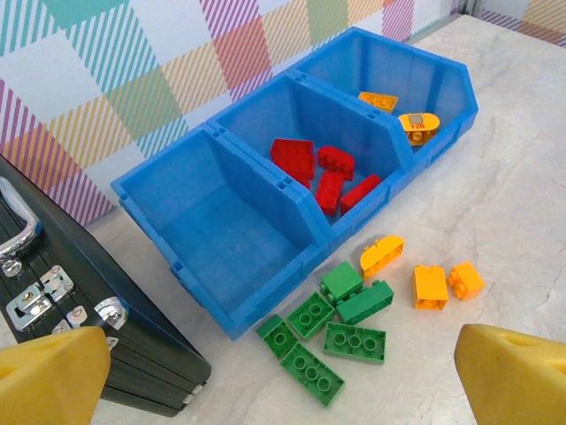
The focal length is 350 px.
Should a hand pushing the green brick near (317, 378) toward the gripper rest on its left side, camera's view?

No.

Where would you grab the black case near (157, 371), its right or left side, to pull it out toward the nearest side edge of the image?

Left.

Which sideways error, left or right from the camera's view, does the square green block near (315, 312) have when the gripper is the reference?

Right.

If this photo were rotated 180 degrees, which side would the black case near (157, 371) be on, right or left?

Right.

